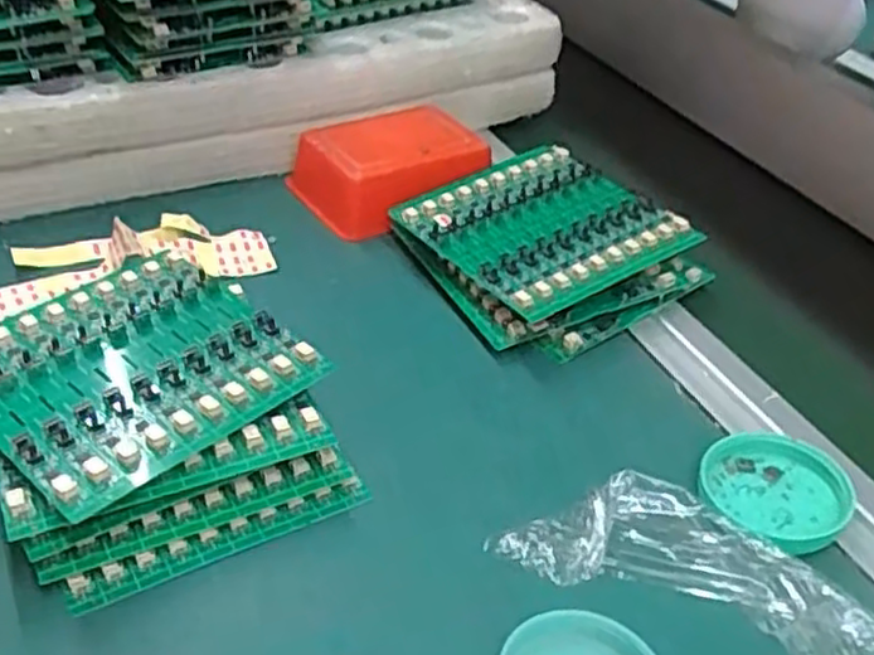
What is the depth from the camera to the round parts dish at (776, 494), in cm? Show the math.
Opposite edges: (706, 450), (847, 526)
Physical size parallel to the image plane ≈ 7.6 cm
Size in pixels = √((847 - 706)² + (526 - 450)²) = 160 px
Focal length ≈ 850 px
Depth = focal length · physical size / size in pixels = 850 · 7.6 / 160 = 40.4 cm
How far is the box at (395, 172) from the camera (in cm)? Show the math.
Opposite edges: (308, 208), (451, 115)
Physical size parallel to the image plane ≈ 11.9 cm
Size in pixels = √((451 - 308)² + (208 - 115)²) = 171 px
Depth = focal length · physical size / size in pixels = 850 · 11.9 / 171 = 59.2 cm
